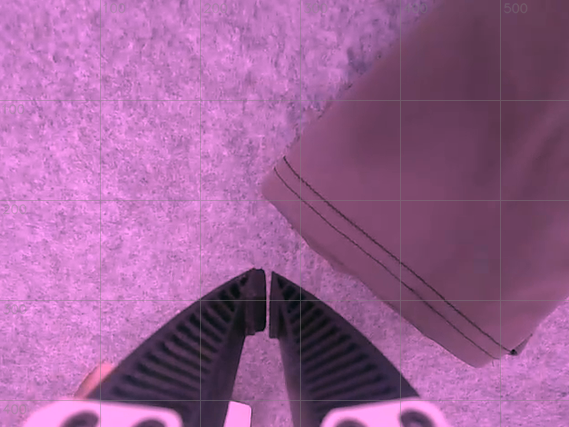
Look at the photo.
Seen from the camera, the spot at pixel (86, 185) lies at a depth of 22.7 cm.
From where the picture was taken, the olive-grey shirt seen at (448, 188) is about 18.5 cm away.
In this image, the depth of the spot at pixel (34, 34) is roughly 20.1 cm.
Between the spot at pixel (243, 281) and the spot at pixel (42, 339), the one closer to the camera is the spot at pixel (243, 281).
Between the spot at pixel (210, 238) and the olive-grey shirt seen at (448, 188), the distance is 13.0 cm.
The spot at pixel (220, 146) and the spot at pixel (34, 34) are 10.3 cm apart.
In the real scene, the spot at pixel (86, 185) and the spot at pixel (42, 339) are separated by 10.6 cm, point to point.
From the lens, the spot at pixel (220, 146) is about 21.8 cm away.
